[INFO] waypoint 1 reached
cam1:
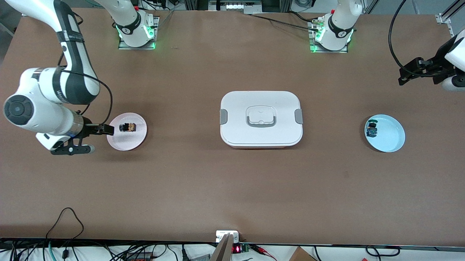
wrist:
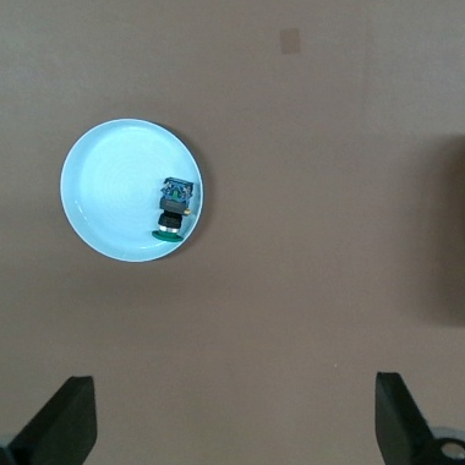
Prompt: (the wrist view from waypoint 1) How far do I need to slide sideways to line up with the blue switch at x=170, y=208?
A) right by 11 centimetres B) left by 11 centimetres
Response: B

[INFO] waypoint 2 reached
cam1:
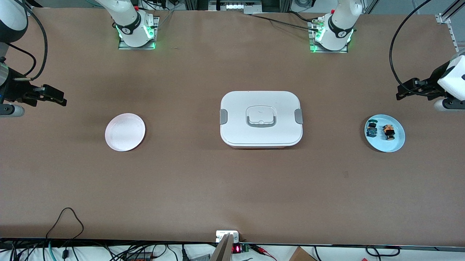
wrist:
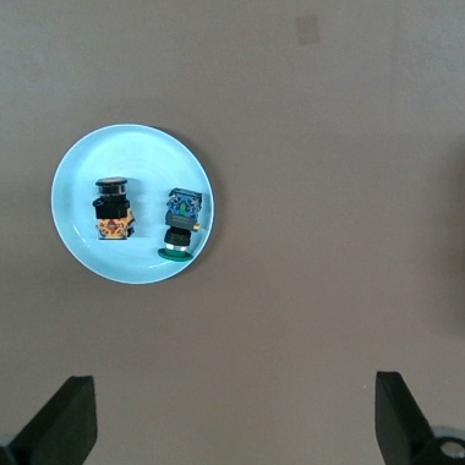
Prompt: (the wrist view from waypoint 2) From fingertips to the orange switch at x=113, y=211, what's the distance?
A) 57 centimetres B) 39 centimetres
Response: B

